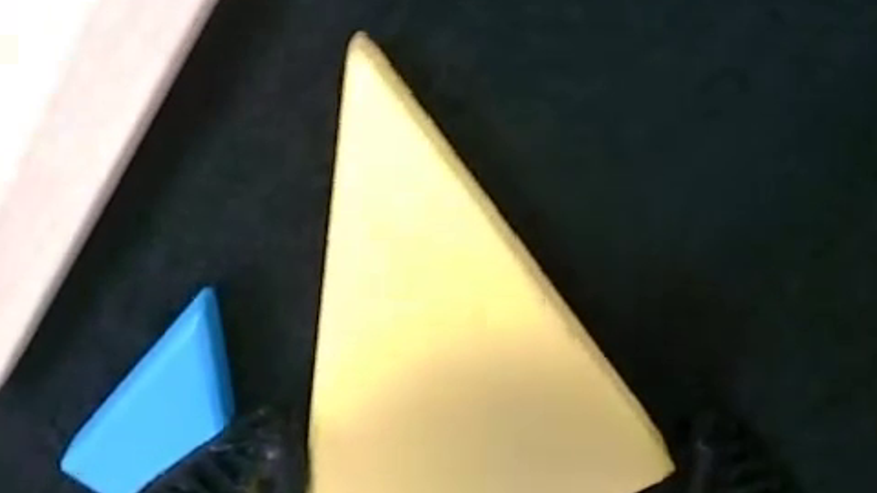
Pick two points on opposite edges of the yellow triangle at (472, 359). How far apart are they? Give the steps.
Real size: about 4.0 cm
Edge pixels: (317, 344), (618, 374)
Size in pixels = sqrt((618 - 317)^2 + (374 - 344)^2) = 302 px
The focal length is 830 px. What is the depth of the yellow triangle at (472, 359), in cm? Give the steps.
Distance from the camera = focal length * real size / size in pixels = 830 * 4.0 / 302 = 11.0 cm
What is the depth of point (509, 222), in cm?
10.6
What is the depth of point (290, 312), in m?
0.114
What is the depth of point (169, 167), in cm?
10.4
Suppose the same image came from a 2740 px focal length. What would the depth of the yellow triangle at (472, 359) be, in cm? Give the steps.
Distance from the camera = focal length * real size / size in pixels = 2740 * 4.0 / 302 = 36.3 cm
